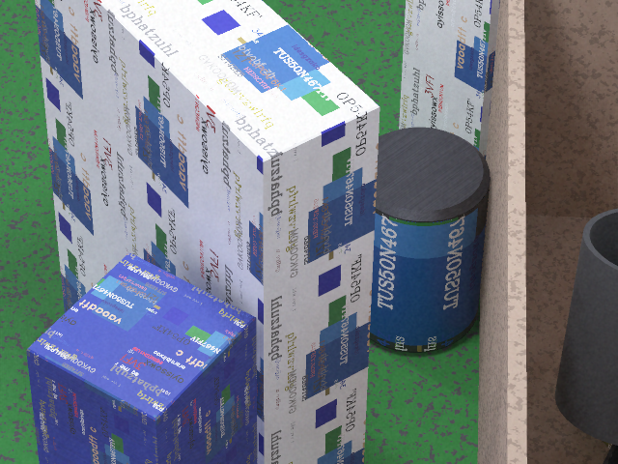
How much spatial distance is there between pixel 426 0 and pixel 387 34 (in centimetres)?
15.2

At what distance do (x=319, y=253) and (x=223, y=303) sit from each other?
50 millimetres

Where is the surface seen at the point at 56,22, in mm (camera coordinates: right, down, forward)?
(-120, -100, 1061)

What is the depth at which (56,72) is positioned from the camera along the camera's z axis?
1.09m

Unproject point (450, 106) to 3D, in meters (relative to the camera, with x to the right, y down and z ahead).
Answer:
(0.085, -0.075, 1.333)

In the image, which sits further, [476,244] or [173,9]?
[476,244]

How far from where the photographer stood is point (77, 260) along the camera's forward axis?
3.849 feet

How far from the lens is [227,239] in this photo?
998mm

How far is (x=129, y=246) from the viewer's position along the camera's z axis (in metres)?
1.10

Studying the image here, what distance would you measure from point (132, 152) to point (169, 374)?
0.407ft

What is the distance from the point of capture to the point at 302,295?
100.8 centimetres

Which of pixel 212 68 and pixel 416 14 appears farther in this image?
pixel 416 14

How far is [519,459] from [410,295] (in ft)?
1.01

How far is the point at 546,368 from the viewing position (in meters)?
1.24

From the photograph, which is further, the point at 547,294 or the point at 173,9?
the point at 547,294

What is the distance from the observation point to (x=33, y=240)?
1.31 metres

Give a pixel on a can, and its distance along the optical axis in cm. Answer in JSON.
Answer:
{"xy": [427, 239], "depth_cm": 117.9}

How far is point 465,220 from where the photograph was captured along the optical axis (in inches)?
46.49
